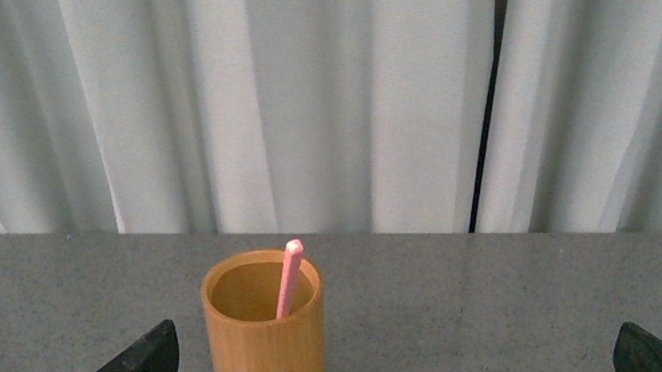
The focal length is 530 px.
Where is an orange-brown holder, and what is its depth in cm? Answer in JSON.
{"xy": [266, 357], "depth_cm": 34.2}
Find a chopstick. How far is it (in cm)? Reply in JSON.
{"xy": [288, 276], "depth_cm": 28.8}
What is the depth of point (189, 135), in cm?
64.8
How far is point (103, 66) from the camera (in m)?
0.547
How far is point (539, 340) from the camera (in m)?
0.495
